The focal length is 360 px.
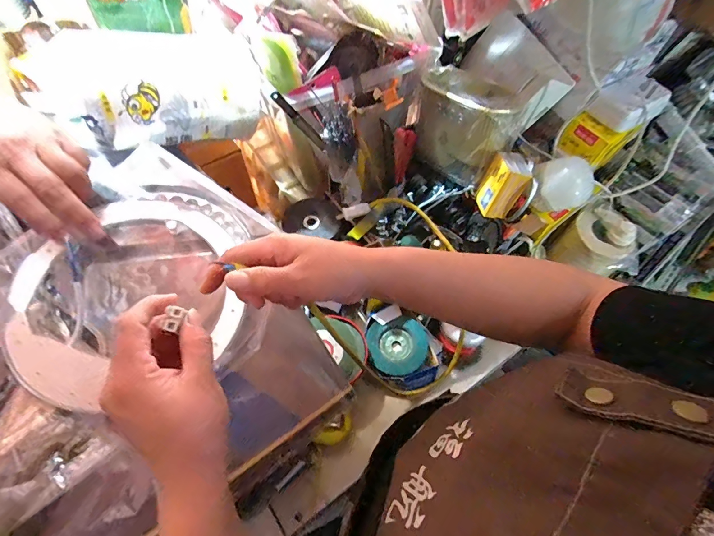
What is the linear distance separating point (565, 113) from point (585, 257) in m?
0.24

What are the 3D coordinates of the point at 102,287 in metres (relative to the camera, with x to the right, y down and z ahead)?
(-0.264, 0.020, 0.373)

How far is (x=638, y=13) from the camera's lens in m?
0.40

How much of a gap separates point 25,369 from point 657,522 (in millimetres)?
462

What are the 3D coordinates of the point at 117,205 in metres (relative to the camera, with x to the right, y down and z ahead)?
(-0.257, -0.067, 0.387)

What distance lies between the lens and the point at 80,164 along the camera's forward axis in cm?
36.4

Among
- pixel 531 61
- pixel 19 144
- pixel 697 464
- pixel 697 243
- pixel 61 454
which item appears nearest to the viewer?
pixel 697 464

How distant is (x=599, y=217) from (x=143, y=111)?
0.71 m

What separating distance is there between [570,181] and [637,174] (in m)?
0.18

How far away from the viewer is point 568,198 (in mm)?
557

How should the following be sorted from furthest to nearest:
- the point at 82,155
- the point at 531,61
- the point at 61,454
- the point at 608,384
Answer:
the point at 531,61 > the point at 82,155 > the point at 61,454 > the point at 608,384

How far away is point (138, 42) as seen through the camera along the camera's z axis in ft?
1.44

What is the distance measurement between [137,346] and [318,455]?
397 millimetres

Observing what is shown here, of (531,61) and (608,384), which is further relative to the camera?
(531,61)

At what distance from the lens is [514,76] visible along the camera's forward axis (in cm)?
59.9

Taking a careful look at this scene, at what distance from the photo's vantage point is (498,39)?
57.8cm

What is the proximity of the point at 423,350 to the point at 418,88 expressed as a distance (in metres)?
0.42

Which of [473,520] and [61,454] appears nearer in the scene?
[473,520]

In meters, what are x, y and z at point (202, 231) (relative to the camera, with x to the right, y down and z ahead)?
(-0.171, -0.040, 0.395)

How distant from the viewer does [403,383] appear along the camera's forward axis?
562 millimetres

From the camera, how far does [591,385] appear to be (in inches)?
9.10

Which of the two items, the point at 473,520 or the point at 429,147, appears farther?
the point at 429,147

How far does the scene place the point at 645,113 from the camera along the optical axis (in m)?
0.53
